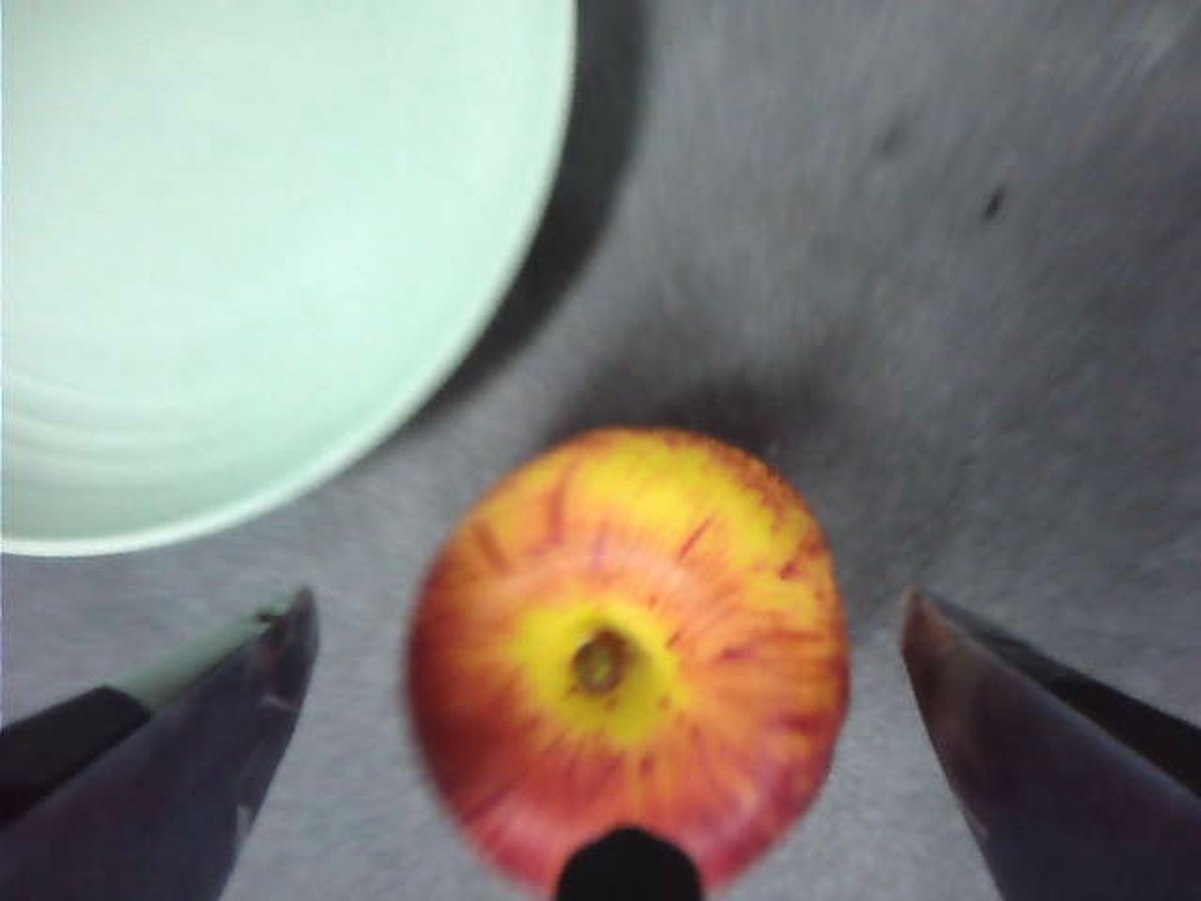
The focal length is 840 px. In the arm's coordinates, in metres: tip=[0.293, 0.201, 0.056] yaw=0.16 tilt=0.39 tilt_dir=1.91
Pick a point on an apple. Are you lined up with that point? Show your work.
Apple: at (629, 650)
Spot straight below the gripper: (614, 611)
Error right in the image ≈ 0.003 m
Error up in the image ≈ -0.002 m
Image right, in the arm's axes = (cos(yaw), sin(yaw)) = (cos(0.16), sin(0.16)) = (0.987, 0.159)
Image up, in the arm's axes = (-sin(yaw), cos(yaw)) = (-0.159, 0.987)
Move = error right × image right + error up × image up = 0.003 × (0.987, 0.159) + (-0.002) × (-0.159, 0.987) = (0.003, -0.001) m
New position = tip + move = (0.293, 0.201) + (0.003, -0.001) = (0.296, 0.200) m
Distance to move = √(0.003² + (-0.001)²) = 0.003 m
Lined up (within 0.02 m)? 0.003 < 0.02, so yes
